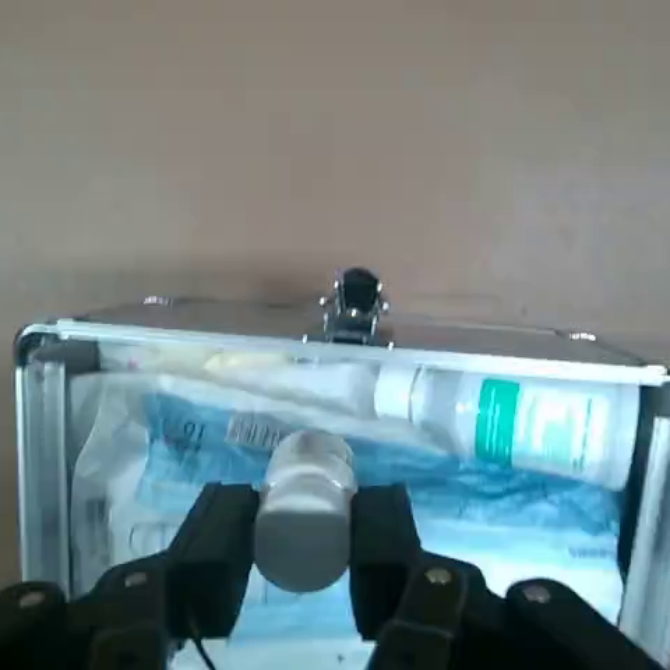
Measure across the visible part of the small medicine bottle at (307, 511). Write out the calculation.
Actual span ~ 2.1 cm
Opposite edges: (259, 506), (349, 516)
Apparent span = sqrt((349 - 259)**2 + (516 - 506)**2) = 91 px
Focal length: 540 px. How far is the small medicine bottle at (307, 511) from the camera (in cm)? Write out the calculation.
Distance from the camera = focal length * actual span / apparent span = 540 * 2.1 / 91 = 12.5 cm
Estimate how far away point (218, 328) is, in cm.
20.8
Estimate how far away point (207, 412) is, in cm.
22.8
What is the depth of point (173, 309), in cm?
27.1
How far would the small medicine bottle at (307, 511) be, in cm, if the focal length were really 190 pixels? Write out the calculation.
Distance from the camera = focal length * actual span / apparent span = 190 * 2.1 / 91 = 4.4 cm
